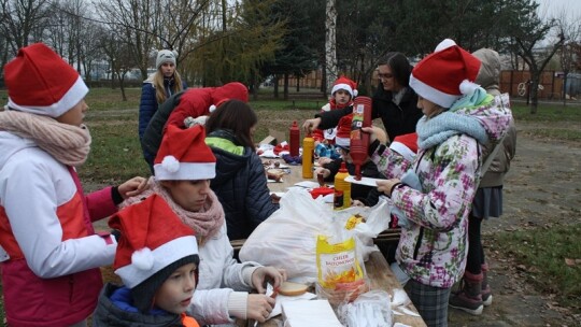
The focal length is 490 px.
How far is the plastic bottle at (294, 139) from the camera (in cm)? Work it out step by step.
Edges: (295, 120), (294, 157)
Physical span ≈ 37.1 cm
Apparent span = sqrt((295 - 294)^2 + (157 - 120)^2) = 37 px
Distance = focal length * physical span / apparent span = 490 * 37.1 / 37 = 491.3 cm
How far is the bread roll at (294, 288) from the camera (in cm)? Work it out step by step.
Edges: (278, 287), (306, 291)
Physical span ≈ 12.1 cm
Apparent span = sqrt((306 - 278)^2 + (291 - 287)^2) = 28 px
Distance = focal length * physical span / apparent span = 490 * 12.1 / 28 = 211.8 cm
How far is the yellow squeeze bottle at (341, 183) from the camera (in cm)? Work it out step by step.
Edges: (343, 161), (344, 208)
Physical span ≈ 28.7 cm
Apparent span = sqrt((344 - 343)^2 + (208 - 161)^2) = 47 px
Distance = focal length * physical span / apparent span = 490 * 28.7 / 47 = 299.2 cm
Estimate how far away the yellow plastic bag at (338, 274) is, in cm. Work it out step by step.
Edges: (343, 240), (342, 304)
Physical span ≈ 25.9 cm
Apparent span = sqrt((343 - 342)^2 + (304 - 240)^2) = 64 px
Distance = focal length * physical span / apparent span = 490 * 25.9 / 64 = 198.3 cm
